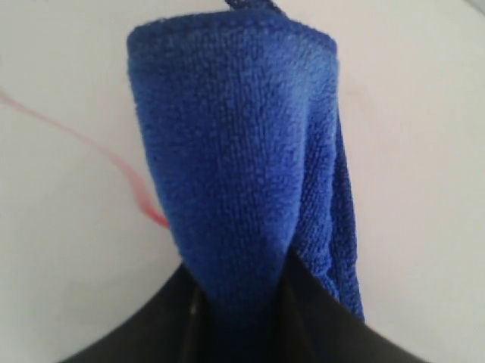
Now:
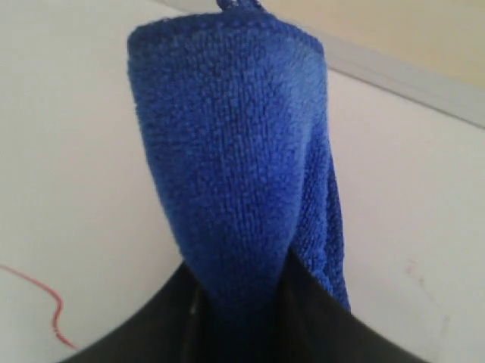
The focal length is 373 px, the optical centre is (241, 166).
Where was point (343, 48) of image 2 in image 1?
out of view
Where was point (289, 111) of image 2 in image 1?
moved
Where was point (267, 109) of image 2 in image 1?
moved
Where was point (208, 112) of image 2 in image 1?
moved
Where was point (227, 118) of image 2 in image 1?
moved
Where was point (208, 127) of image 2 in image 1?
moved
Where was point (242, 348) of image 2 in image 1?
on the gripper
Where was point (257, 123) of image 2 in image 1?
moved
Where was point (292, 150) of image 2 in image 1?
moved
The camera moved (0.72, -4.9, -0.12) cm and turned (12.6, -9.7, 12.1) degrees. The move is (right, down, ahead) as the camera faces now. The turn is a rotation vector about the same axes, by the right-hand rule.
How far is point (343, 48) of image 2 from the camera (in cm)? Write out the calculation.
Same point in image 1: out of view, so can't triangulate
Depth: about 17.2 cm
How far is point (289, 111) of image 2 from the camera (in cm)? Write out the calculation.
Same point in image 1: it moved, so can't triangulate
Depth: about 8.1 cm
